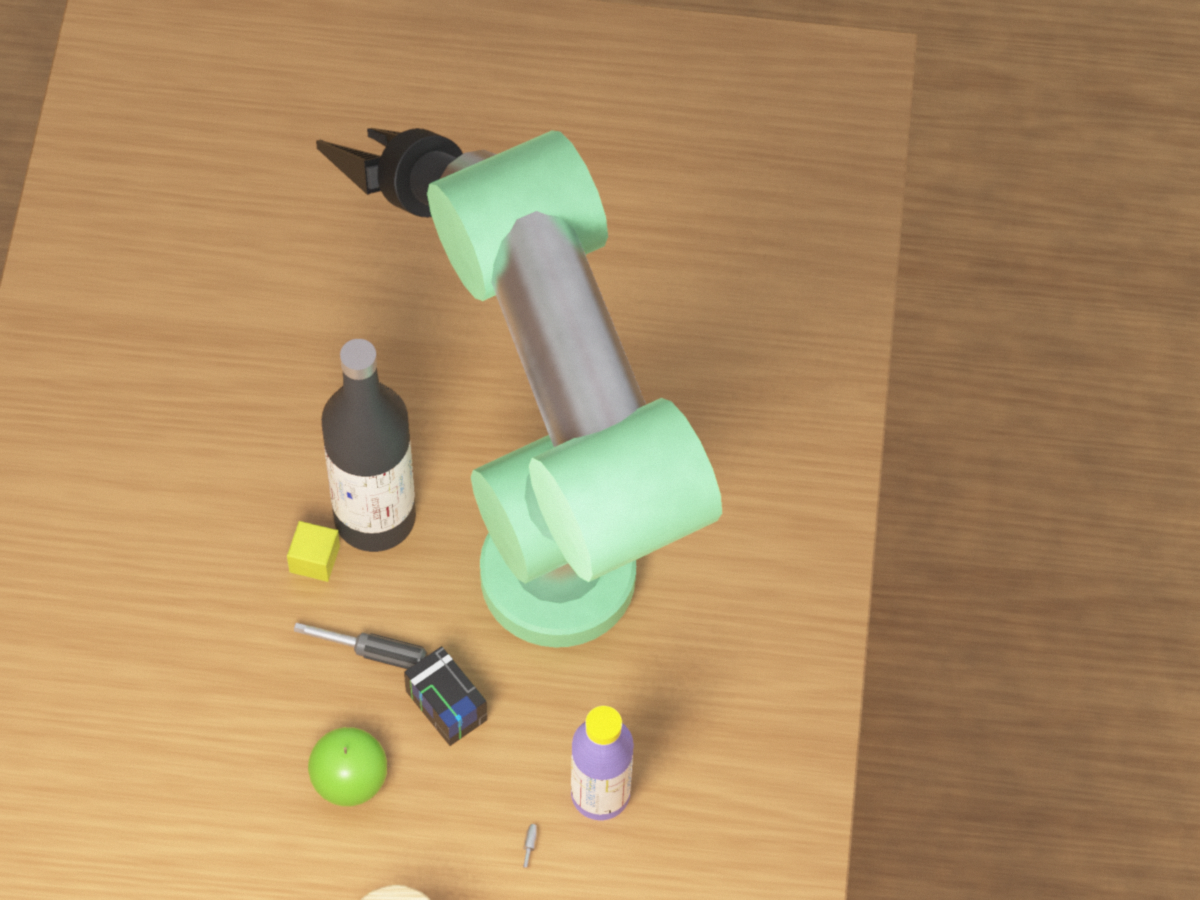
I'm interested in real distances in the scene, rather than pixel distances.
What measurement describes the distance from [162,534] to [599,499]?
1.976 feet

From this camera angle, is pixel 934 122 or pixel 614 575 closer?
pixel 614 575

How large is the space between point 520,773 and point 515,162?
1.802ft

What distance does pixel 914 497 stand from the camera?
3.652 metres

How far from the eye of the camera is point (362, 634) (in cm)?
283.3

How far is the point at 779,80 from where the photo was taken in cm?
314.6

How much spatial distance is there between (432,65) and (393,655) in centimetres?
65.4

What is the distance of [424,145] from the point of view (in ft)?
9.115

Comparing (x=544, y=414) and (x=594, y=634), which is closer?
(x=544, y=414)

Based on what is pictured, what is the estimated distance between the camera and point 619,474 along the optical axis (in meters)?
2.459

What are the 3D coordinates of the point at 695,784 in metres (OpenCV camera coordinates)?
(0.085, 0.296, 2.793)

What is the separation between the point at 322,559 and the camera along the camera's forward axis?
284.9 centimetres

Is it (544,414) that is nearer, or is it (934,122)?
(544,414)

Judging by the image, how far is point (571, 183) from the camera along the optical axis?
2636 mm

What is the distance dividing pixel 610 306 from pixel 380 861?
23.58 inches

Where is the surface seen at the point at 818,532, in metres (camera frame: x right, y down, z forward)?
(0.202, 0.076, 2.911)

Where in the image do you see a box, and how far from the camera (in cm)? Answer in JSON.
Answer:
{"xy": [445, 696], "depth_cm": 277.9}

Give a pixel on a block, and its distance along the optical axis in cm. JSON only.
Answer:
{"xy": [313, 551], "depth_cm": 285.3}

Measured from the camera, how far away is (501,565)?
2.851m
